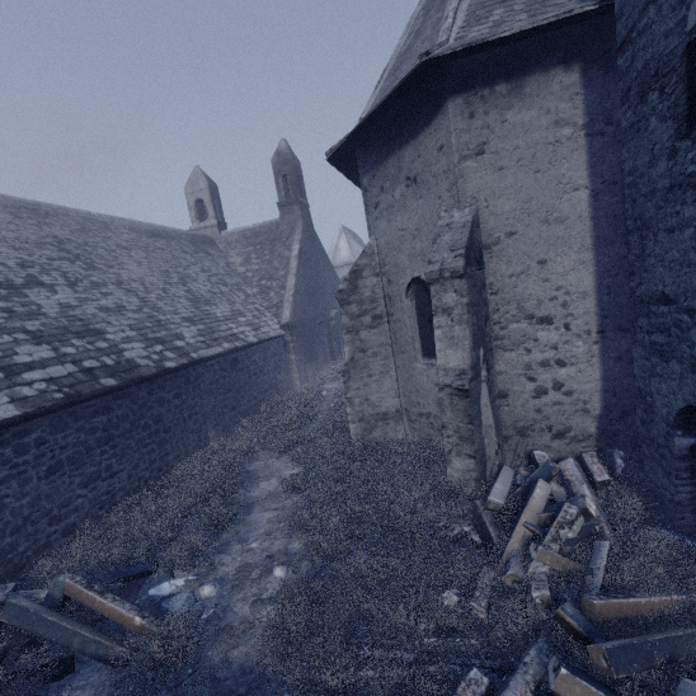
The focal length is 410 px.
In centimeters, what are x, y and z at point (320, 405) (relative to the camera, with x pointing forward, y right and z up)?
(1544, -104, -223)

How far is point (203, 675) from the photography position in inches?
171

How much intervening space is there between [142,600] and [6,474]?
3.17 m

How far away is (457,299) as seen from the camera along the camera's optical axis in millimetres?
6612

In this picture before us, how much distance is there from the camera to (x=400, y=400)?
1037cm

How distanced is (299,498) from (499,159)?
727 cm

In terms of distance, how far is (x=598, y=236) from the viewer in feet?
22.3

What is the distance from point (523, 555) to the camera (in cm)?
500

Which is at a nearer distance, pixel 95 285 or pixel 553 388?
pixel 553 388

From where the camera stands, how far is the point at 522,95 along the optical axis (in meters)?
6.75

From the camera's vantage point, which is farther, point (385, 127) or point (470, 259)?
point (385, 127)

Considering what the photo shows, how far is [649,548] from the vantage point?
16.0 feet

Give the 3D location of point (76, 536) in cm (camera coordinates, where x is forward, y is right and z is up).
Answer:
(765, -518, -361)

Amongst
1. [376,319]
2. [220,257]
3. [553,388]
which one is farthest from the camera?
[220,257]

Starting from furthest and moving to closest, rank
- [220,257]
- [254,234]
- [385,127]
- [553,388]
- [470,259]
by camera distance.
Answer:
[254,234] > [220,257] > [385,127] > [553,388] > [470,259]

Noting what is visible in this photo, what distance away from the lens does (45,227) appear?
13.9 m

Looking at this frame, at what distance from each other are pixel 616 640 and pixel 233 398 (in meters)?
12.0

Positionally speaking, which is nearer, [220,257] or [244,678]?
[244,678]

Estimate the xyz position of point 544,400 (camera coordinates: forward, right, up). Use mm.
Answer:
(7369, 3603, -976)

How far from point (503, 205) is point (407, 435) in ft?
19.3

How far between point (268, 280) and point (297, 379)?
19.2 feet

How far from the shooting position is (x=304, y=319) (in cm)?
2046

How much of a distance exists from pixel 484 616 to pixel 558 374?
14.8 feet
